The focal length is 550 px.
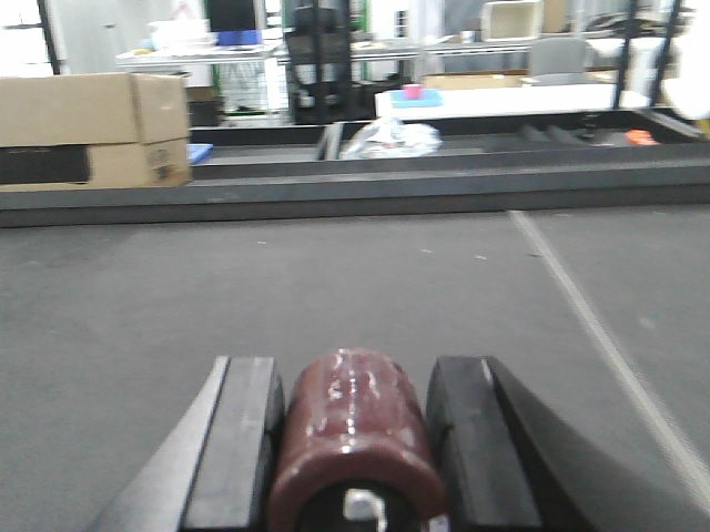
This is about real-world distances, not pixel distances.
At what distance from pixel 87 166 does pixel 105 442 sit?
2.127 feet

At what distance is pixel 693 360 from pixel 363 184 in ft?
1.934

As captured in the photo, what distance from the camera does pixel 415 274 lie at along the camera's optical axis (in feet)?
2.766

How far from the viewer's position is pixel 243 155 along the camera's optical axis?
1724 millimetres

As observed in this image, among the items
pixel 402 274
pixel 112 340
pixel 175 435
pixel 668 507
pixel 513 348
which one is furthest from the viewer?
pixel 402 274

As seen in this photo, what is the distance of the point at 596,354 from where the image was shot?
653 millimetres

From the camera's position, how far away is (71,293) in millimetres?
846

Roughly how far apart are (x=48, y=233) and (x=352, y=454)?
113.7cm

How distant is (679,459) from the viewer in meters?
0.507

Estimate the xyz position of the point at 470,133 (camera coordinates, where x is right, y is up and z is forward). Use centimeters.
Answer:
(39.5, 38.6, 185.1)

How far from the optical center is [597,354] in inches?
25.69

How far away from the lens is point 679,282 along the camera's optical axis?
31.19 inches

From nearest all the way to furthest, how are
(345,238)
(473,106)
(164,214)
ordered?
(345,238), (164,214), (473,106)

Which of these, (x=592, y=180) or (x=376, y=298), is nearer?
(x=376, y=298)

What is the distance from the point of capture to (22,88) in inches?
39.10

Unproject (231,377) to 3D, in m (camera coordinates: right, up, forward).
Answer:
(-0.023, -0.025, 0.104)

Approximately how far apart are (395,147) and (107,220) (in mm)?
825

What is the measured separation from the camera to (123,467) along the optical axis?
0.532 meters

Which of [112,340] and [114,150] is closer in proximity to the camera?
[112,340]

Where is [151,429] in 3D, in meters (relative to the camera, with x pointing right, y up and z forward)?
(-0.211, -0.190, 0.575)

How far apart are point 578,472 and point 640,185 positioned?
3.557 feet

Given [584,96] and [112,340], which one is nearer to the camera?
[112,340]

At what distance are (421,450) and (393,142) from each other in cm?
155.6
